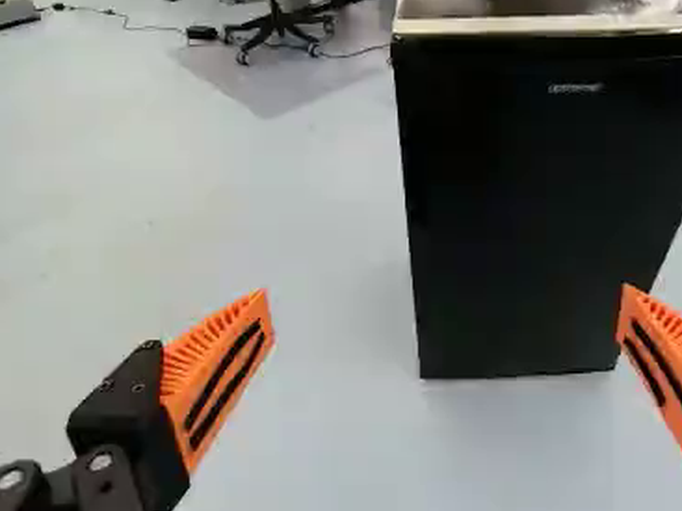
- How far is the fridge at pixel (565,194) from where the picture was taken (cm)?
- Roughly 62 cm.
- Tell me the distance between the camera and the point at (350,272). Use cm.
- Roughly 129 cm.
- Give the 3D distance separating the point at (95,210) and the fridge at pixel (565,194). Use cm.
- roughly 154 cm
